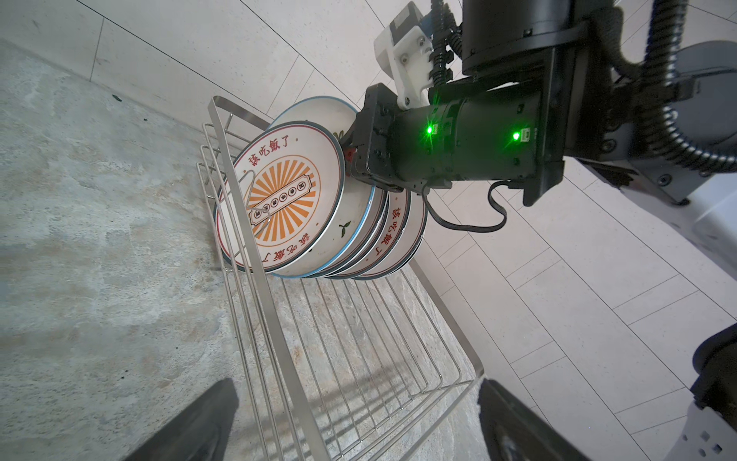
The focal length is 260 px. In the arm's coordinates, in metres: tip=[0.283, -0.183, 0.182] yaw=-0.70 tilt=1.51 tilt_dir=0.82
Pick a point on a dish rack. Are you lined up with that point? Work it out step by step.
Dish rack: pixel (359, 354)
Going straight down, the gripper lands: below the image
Offset right in the image: about 0.153 m
Offset up in the image: about 0.192 m
Image right, in the arm's axes = (cos(yaw), sin(yaw)) = (cos(-0.70), sin(-0.70)) = (0.765, -0.644)
Image up, in the arm's axes = (-sin(yaw), cos(yaw)) = (0.644, 0.765)
Move = offset right * image right + offset up * image up = 0.153 * (0.765, -0.644) + 0.192 * (0.644, 0.765) = (0.241, 0.048) m
Target = tip + move = (0.283, -0.183) + (0.241, 0.048) = (0.524, -0.135) m
Length of the move = sqrt(0.241^2 + 0.048^2) = 0.246 m
Lined up (within 0.02 m)? 0.246 >= 0.02, so no
